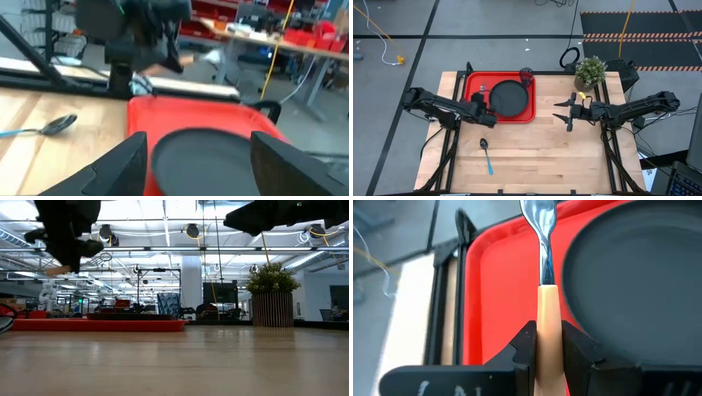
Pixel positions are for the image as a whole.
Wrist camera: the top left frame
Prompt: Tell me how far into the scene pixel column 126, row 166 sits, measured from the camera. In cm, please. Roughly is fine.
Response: It's roughly 7 cm from the lens.

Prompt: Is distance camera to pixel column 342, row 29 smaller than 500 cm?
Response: yes

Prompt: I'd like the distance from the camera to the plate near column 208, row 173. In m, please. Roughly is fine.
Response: 0.45 m from the camera.

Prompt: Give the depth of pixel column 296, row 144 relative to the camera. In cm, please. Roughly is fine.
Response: The camera is 220 cm from pixel column 296, row 144.

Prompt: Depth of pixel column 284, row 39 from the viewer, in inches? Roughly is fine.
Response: It's 97 in away.

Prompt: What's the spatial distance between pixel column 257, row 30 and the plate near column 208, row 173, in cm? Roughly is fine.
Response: The distance is about 233 cm.

